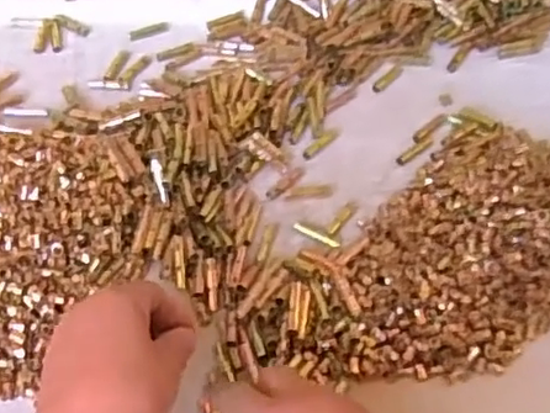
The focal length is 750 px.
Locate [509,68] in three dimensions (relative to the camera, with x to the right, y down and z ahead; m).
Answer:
(0.225, -0.135, 0.748)

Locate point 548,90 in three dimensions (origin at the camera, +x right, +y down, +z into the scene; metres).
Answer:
(0.255, -0.110, 0.734)

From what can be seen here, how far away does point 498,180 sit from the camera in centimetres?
63.0

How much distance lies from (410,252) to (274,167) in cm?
13.2

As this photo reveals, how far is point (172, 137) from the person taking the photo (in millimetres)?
626

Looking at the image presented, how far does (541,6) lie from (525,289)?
1.081 feet

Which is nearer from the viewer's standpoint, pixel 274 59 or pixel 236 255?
pixel 236 255

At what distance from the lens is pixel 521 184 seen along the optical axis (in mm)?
622

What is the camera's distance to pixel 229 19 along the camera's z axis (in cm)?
76.5

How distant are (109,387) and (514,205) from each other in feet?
1.164

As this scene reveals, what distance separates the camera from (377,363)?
21.22 inches

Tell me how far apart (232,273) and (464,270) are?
0.172m

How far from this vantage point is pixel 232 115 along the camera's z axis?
66.2cm

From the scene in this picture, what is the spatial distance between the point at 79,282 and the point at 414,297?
0.244m

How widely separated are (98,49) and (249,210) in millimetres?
260

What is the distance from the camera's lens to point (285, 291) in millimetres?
558

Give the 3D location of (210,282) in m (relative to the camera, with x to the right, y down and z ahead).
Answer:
(-0.049, 0.057, 0.562)

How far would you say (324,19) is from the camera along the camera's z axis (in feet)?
2.470

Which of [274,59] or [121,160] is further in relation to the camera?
[274,59]

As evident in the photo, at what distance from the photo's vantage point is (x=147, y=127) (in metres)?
0.631

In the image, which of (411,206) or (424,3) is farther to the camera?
(424,3)
